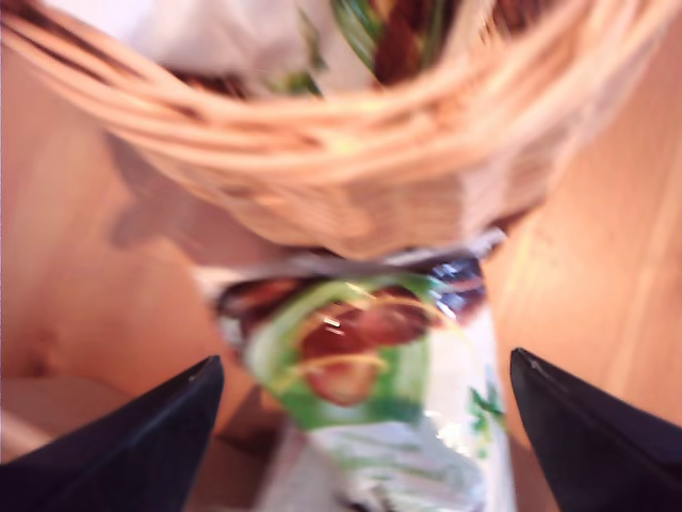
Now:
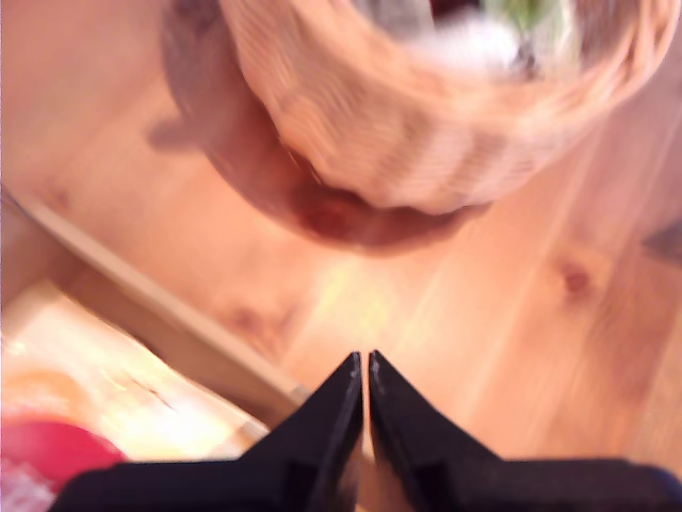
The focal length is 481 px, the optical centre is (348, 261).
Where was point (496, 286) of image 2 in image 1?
[565, 286]
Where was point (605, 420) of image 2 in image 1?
out of view
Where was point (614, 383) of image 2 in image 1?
out of view
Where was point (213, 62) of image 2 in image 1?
hidden
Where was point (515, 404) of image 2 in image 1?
hidden
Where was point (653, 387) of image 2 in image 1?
out of view
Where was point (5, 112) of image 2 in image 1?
out of view
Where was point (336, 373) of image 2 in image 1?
on the gripper
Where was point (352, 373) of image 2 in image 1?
on the gripper
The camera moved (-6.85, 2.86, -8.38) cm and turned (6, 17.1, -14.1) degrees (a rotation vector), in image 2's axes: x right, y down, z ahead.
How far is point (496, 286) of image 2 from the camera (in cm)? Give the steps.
In image 1: (565, 286)
Lens distortion: small
Without the rotation = (565, 286) rotated by (-6, -17.1, 14.1) degrees = (394, 365)
Parallax in x = 394 - 496 = -102 px
Pixels from centre = 394 - 348 = 46 px
Depth = (focal length * move right - pixels from centre * move ahead) / parallax = (481 * (-6.85) - 46 * (-8.38)) / (-102) = (-3294.85 - (-385.48)) / (-102) = -2909.37 / (-102) = 28.5 cm
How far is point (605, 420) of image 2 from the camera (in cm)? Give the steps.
In image 1: out of view, so can't triangulate
Depth by eye ~ 27.4 cm
